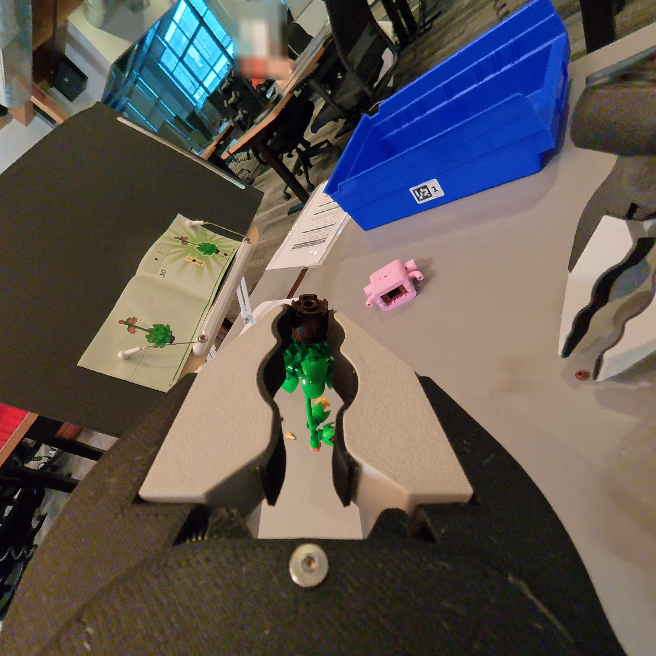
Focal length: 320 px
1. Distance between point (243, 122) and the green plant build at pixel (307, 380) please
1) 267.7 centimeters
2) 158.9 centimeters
1
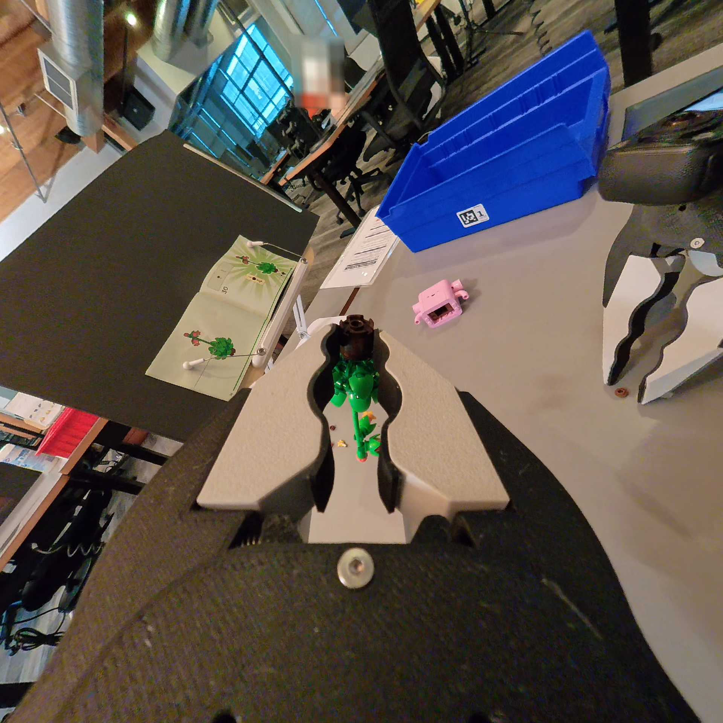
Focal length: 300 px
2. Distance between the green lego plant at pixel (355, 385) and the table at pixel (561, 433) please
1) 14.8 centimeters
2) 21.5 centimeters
2
